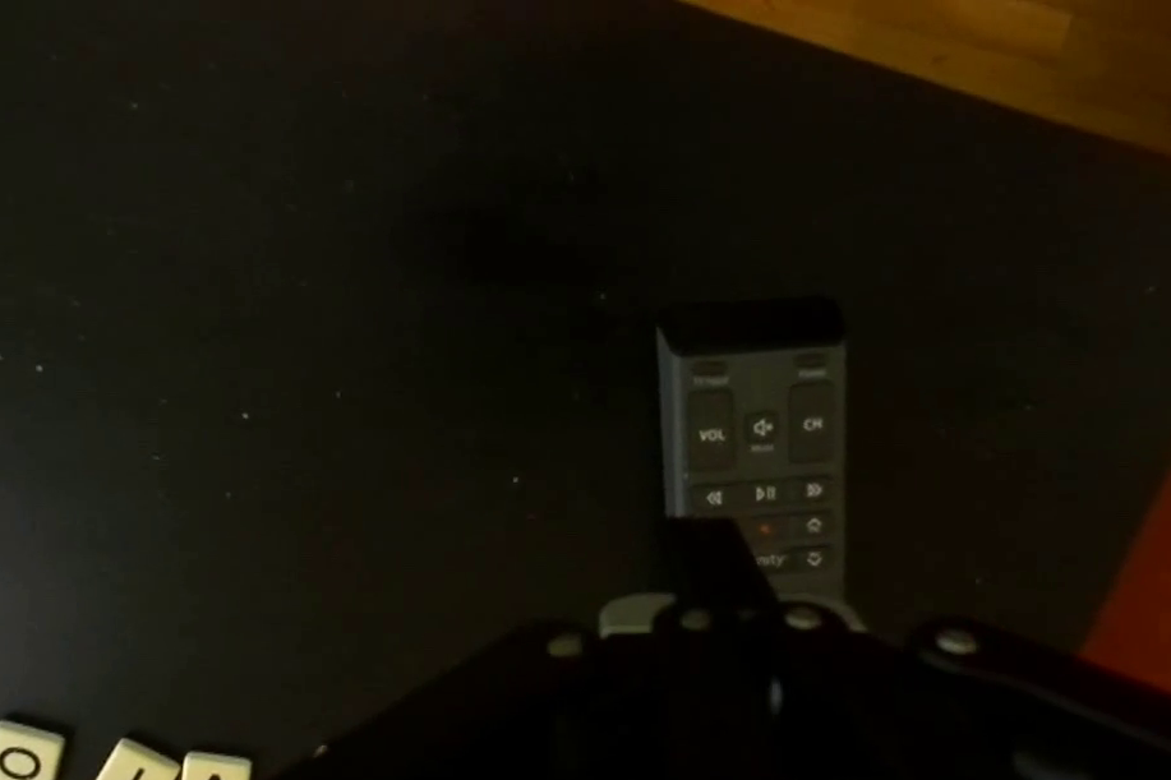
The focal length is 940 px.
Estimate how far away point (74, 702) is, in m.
0.269
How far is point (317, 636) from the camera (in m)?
0.268
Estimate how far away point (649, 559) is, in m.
0.268
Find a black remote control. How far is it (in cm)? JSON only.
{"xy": [750, 355], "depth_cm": 23.6}
